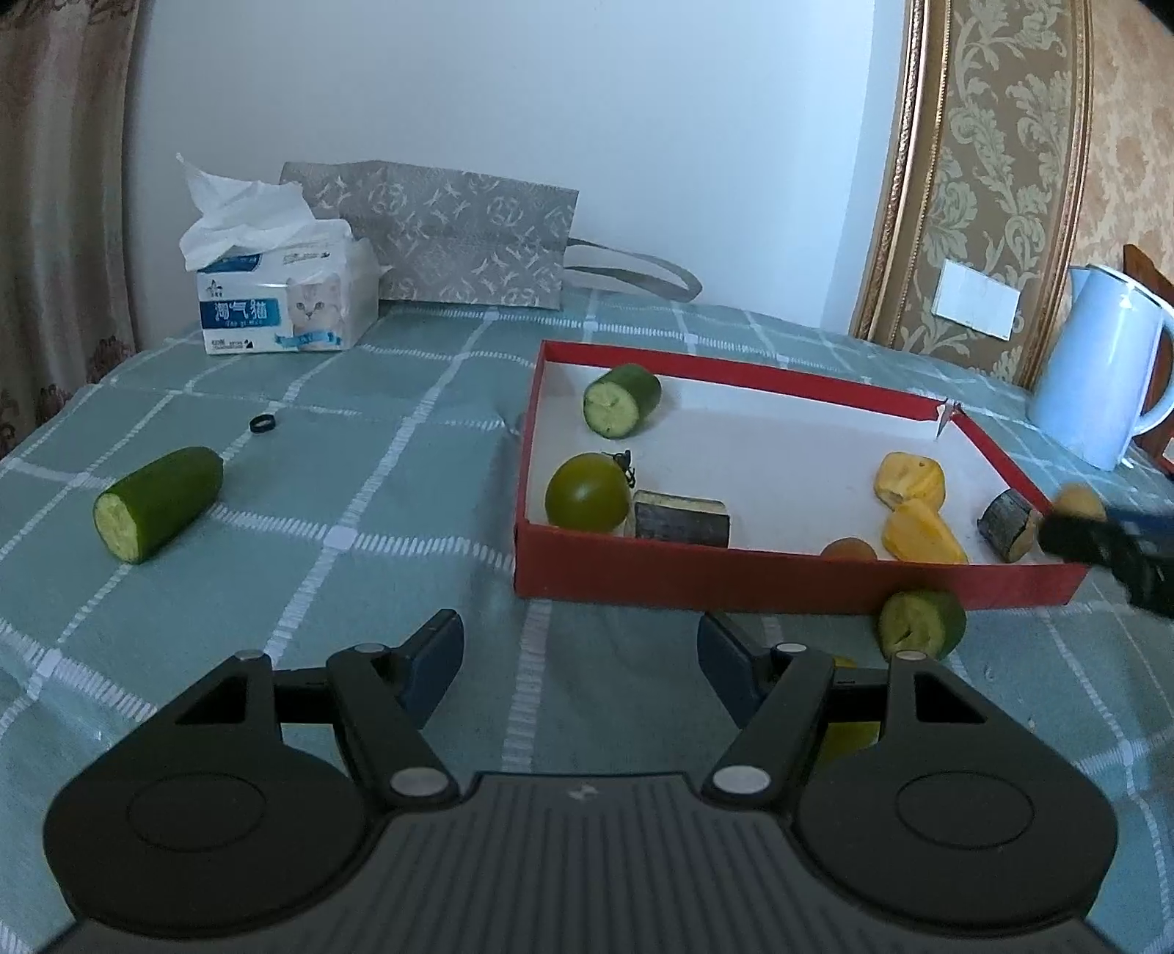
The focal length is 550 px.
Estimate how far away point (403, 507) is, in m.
0.23
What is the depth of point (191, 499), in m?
0.20
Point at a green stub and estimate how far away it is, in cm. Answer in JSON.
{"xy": [921, 624], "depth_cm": 17.8}
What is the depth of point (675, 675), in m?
0.18
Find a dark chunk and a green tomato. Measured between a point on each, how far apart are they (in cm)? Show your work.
Dark chunk: at (683, 518), depth ≈ 19.2 cm
Green tomato: at (588, 492), depth ≈ 20.9 cm
Gap across the image ≈ 3.5 cm
Depth gap = 20.9 - 19.2 = 1.7 cm
Straight-line distance = √(gap across the image² + depth gap²) = √(3.5² + 1.7²) = 3.9 cm
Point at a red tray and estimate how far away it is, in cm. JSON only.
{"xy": [800, 569], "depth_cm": 18.9}
